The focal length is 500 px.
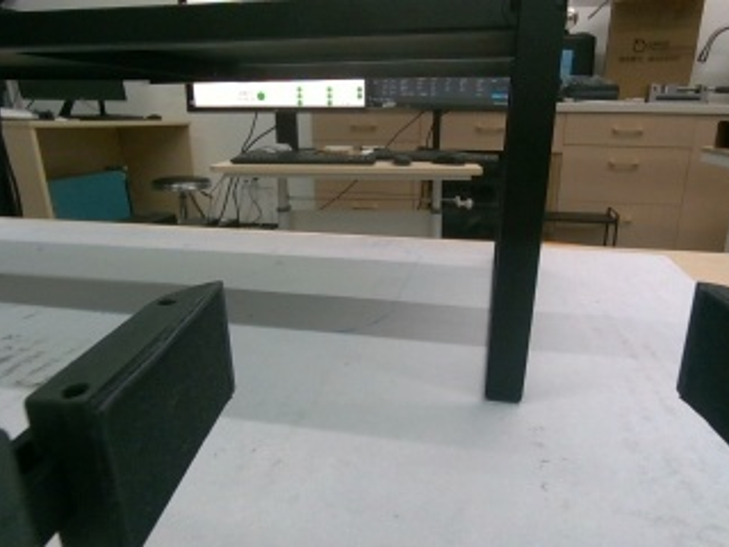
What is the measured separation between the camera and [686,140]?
222.0 centimetres

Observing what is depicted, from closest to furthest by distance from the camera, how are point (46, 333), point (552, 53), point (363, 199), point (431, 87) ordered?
point (552, 53), point (46, 333), point (431, 87), point (363, 199)

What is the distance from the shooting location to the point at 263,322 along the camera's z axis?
438 mm

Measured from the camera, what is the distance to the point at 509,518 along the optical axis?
8.47 inches

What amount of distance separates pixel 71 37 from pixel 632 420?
0.435m

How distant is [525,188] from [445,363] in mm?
144

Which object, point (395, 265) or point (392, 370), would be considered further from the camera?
point (395, 265)

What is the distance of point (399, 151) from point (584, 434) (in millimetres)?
1552

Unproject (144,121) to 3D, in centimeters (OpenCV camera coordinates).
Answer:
(-132.7, -92.2, 312.5)

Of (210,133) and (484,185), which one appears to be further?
(210,133)

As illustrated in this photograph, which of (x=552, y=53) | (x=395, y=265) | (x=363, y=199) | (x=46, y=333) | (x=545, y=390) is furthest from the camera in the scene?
(x=363, y=199)

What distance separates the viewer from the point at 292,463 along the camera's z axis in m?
0.258

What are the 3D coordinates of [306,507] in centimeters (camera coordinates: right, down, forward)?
(-2.6, 10.7, 22.9)

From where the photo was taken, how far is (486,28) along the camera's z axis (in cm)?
26.8

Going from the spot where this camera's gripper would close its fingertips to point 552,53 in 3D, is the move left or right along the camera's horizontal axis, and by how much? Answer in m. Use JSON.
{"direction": "right", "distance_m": 0.081}

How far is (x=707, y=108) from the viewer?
215.1cm

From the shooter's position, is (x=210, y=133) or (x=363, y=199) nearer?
(x=363, y=199)

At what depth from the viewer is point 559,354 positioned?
1.200ft

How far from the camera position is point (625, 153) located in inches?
91.11

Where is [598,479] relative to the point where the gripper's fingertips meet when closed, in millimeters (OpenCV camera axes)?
(97, 96, 125)

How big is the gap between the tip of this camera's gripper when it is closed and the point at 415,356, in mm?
265

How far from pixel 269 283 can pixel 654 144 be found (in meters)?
2.377

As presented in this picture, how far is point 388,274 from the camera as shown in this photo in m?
0.556

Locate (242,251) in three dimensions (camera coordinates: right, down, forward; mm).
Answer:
(-156, -28, 661)

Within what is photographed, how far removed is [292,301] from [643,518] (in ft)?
1.130

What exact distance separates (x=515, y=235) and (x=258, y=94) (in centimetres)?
164.2

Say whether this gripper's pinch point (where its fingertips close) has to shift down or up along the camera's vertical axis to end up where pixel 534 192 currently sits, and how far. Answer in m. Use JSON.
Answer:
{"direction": "up", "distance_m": 0.053}
